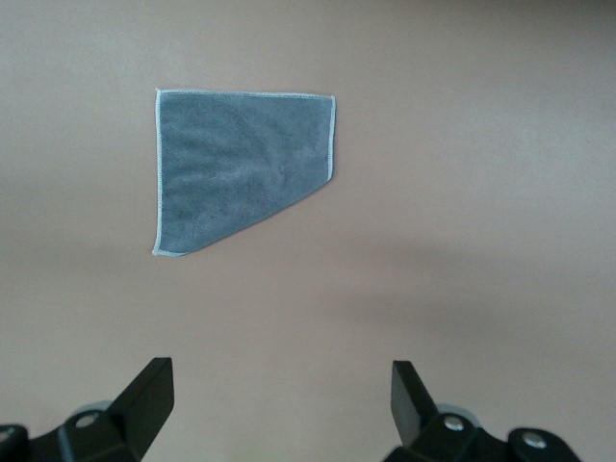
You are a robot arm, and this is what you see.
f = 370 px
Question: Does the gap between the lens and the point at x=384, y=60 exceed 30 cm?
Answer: Yes.

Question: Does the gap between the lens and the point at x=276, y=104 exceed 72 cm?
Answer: No.

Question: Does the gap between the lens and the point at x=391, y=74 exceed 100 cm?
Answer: No.

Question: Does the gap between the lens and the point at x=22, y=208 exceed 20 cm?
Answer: Yes.

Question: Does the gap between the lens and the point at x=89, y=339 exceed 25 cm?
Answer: Yes.

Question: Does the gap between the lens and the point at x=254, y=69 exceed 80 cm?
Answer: No.

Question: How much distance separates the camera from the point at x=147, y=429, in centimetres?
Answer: 12.8 cm.

